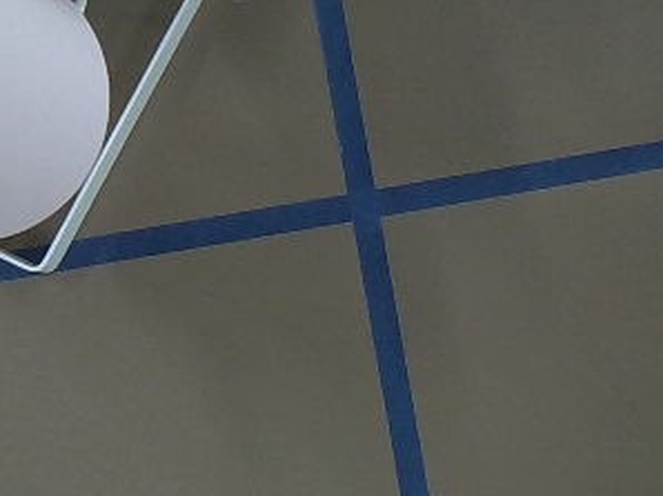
> Need depth of pixel column 644, row 352 from the camera. No need to be exact. Don't use digits.
Thirty-six centimetres
> dist pixel column 99, row 83 to pixel column 225, row 370? No need to be exact. Don't use digits.
Twelve centimetres
> Tell me the distance between the camera and pixel column 94, row 210. No need to be exact. Don't use digits.
Thirty-seven centimetres
> Depth estimate for pixel column 225, row 370, please. No need to be exact. Don't use digits.
Thirty-seven centimetres
> Quick check: how far is pixel column 150, row 54 from pixel column 94, row 210? No need to be exact. Don't use digits.
Six centimetres
> I'd like the distance from the camera to pixel column 99, row 83. No need to be exact. Don't use digits.
Twenty-eight centimetres
> Can you tell how far pixel column 414, row 343 is from the camera? No need to be exact. Don't use digits.
Thirty-six centimetres
